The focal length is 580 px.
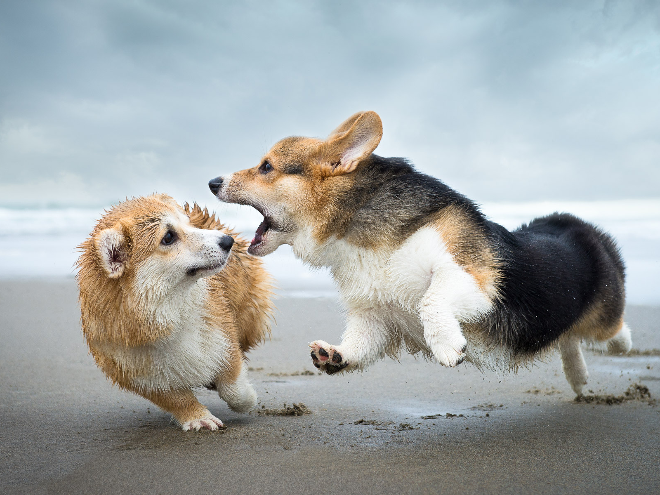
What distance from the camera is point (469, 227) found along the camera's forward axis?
3.40 metres

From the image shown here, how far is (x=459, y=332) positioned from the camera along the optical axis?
2.96m

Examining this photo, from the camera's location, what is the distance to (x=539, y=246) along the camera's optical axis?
154 inches

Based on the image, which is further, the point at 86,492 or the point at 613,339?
the point at 613,339

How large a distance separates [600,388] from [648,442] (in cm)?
173

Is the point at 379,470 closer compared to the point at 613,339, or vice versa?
the point at 379,470

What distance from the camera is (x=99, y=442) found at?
361cm

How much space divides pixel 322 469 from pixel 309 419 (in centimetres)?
115

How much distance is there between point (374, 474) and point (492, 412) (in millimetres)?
1823

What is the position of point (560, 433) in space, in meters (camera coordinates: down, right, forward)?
(1.21, 1.50, 3.80)

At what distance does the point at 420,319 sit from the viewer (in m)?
3.16

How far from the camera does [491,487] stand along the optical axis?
2.78 m

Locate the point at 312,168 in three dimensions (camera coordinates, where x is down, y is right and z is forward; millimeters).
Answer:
(-481, -105, 3556)

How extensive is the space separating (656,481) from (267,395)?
2993 millimetres

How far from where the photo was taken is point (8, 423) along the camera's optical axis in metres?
4.04

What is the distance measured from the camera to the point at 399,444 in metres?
3.45

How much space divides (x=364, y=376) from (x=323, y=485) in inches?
115

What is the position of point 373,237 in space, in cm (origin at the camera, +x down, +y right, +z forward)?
(-6, 25, 337)

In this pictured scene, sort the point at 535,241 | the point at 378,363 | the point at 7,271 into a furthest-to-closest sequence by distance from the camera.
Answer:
the point at 7,271
the point at 378,363
the point at 535,241

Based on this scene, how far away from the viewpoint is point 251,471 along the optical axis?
3001mm

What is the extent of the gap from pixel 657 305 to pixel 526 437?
7.75 m

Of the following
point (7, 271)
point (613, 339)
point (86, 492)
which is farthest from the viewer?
point (7, 271)

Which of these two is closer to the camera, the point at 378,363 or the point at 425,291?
the point at 425,291
